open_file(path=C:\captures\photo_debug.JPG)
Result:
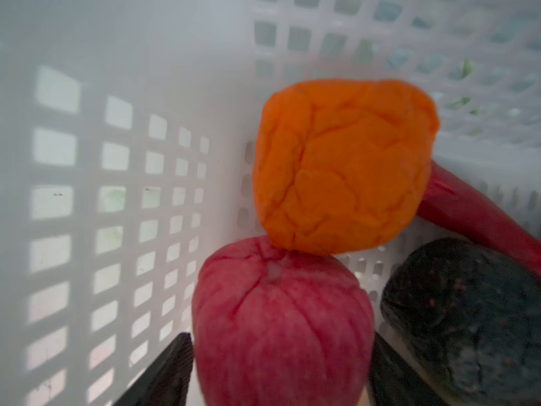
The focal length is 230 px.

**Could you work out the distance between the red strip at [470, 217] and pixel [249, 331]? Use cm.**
10.9

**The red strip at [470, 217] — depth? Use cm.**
10.3

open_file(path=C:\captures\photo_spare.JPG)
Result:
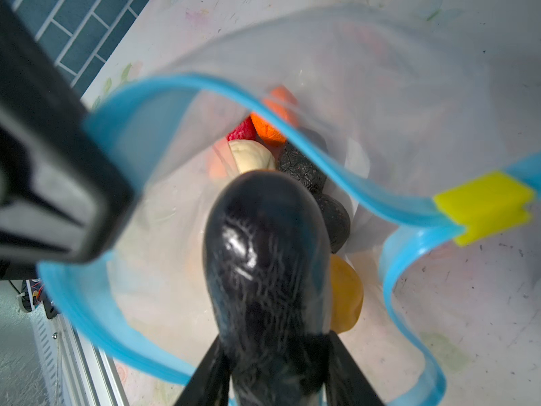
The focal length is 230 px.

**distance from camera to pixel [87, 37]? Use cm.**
52.3

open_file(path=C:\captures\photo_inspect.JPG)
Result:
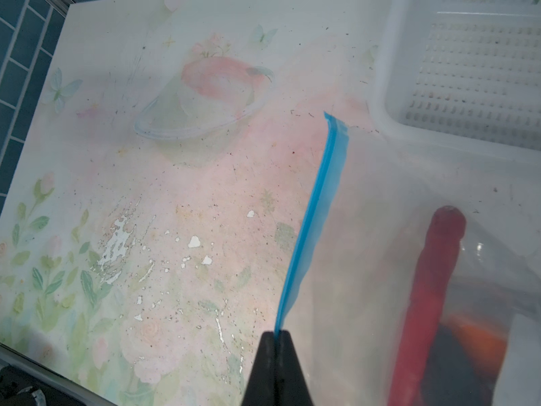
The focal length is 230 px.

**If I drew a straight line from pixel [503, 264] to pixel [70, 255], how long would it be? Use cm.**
65.2

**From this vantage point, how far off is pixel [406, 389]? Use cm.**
24.4

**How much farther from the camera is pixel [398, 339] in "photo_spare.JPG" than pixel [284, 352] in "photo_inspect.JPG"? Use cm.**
12.6

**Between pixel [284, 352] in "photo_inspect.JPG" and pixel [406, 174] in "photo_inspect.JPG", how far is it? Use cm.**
28.9

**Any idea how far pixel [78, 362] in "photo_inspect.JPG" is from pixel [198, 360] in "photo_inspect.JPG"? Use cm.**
22.5

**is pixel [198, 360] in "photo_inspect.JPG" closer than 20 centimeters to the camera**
No

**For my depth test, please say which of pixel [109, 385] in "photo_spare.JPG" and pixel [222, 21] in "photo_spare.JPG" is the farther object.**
pixel [222, 21] in "photo_spare.JPG"

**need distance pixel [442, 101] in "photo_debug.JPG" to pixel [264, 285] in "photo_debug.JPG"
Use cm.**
9.1

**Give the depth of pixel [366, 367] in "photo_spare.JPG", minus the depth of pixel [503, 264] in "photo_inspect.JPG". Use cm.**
-4.1

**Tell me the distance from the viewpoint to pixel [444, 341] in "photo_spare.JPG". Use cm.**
19.1

